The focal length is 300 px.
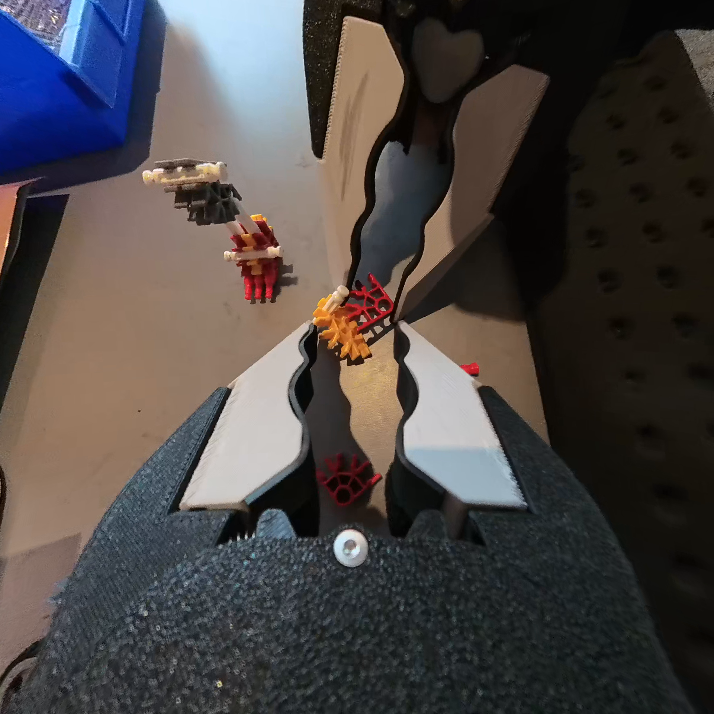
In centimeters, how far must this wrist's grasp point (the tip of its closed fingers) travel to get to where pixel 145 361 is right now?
13.0

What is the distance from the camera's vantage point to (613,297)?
0.419ft

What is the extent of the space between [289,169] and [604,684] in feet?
0.796

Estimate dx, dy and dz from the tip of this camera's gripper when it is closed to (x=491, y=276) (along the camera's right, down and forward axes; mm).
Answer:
(72, -27, 8)

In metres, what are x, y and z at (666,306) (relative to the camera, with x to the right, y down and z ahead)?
(0.128, -0.021, 0.123)

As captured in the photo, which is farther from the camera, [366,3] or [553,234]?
[553,234]

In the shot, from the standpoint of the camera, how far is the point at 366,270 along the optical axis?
0.565 feet

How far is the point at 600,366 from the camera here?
122 millimetres

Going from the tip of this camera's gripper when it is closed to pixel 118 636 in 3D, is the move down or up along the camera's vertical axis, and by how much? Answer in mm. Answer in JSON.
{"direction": "down", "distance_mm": 55}

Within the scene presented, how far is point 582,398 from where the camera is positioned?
4.83 inches

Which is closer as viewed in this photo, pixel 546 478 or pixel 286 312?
pixel 546 478

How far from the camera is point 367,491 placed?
0.143m

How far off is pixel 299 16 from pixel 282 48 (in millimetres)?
32

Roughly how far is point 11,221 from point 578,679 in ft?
1.046

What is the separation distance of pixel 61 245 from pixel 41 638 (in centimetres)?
23.3

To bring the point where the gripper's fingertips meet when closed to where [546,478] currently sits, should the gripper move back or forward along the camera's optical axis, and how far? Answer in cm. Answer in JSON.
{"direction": "back", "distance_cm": 8.5}

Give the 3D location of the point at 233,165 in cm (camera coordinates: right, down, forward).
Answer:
(-8.5, -13.2, 20.6)

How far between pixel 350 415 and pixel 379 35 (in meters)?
0.146

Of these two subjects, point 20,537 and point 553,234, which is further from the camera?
point 20,537

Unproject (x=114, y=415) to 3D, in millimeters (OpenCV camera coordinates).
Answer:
(-140, 34, 173)

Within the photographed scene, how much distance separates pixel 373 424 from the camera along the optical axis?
5.93 inches

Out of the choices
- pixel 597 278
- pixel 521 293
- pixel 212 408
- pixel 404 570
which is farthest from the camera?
pixel 521 293

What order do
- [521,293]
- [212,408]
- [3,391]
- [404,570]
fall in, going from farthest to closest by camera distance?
[3,391], [521,293], [212,408], [404,570]

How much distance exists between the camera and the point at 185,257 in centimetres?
19.3

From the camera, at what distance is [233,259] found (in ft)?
0.553

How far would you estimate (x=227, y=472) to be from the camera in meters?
0.068

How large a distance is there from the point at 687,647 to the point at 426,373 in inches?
4.80
